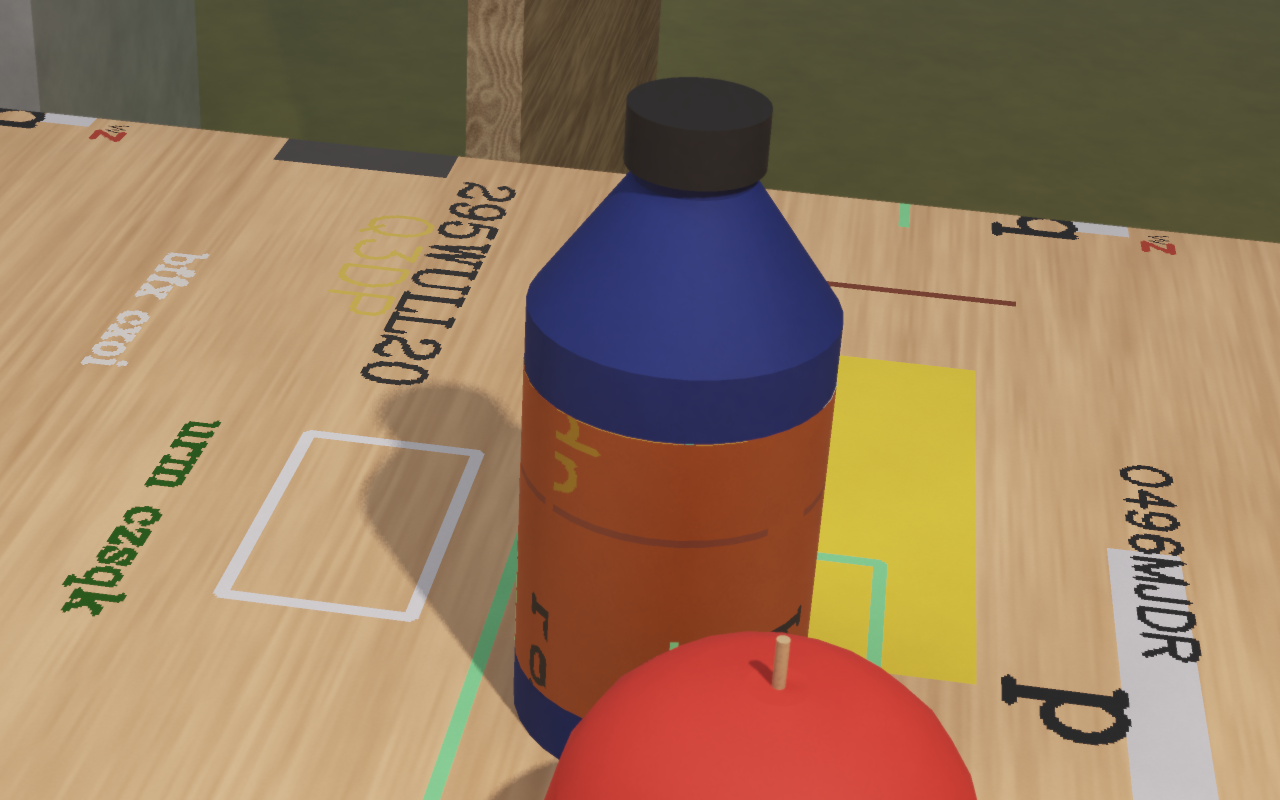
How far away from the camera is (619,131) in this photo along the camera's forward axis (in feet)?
6.230

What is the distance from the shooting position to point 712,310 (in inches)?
16.66

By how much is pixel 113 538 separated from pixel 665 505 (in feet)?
0.596

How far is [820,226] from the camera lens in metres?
0.745

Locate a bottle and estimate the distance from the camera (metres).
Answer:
[670,411], 0.425 metres

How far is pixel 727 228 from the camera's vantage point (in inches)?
16.77

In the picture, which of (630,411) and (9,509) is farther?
(9,509)

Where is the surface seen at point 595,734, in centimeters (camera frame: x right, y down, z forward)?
(-0.8, 6.1, 38.5)

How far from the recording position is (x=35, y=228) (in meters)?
0.708

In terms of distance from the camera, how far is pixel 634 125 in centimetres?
42.4

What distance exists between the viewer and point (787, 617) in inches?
18.30

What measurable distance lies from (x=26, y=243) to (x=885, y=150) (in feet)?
5.946

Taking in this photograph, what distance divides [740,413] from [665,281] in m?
0.031

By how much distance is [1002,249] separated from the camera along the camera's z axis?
73.7 centimetres

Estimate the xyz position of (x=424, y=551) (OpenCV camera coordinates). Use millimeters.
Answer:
(-56, 40, 550)

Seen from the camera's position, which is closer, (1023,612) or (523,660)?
(523,660)

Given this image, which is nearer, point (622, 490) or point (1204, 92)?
point (622, 490)

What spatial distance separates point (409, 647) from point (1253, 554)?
23.1cm
